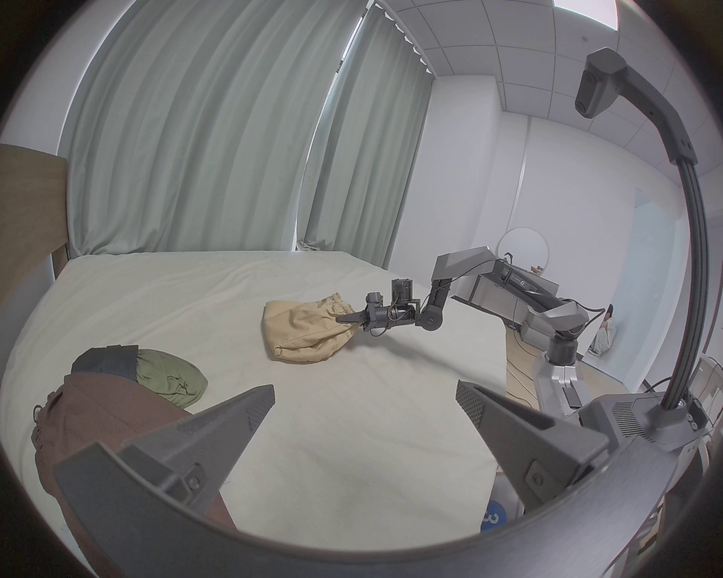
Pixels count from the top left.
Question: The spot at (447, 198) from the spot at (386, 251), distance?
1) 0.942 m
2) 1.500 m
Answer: 1)

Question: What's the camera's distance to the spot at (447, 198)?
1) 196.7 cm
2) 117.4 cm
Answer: 1)

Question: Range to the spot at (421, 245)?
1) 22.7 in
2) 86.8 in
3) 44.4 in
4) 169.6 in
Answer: 2)

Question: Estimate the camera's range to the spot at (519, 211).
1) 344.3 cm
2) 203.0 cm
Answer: 2)

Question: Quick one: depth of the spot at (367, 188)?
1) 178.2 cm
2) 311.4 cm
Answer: 1)

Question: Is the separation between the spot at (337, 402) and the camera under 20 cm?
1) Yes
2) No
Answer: 2)

